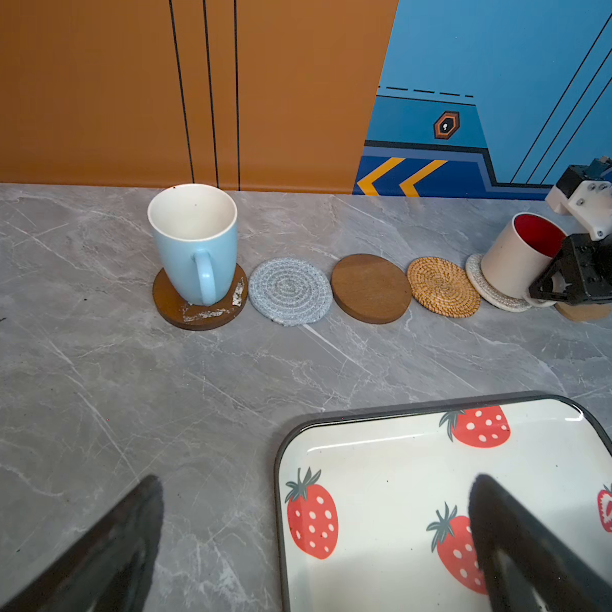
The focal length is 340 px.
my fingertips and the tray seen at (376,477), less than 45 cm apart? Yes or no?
Yes.
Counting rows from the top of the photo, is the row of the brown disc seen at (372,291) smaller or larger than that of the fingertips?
Smaller.
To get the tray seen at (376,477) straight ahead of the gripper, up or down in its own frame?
Down.
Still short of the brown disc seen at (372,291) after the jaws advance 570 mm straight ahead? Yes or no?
No.
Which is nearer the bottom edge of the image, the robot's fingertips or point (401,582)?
Point (401,582).
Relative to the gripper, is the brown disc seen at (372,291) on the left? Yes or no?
No.
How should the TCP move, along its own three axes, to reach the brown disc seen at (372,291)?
Right 7.6 cm, down 10.6 cm, forward 34.6 cm.
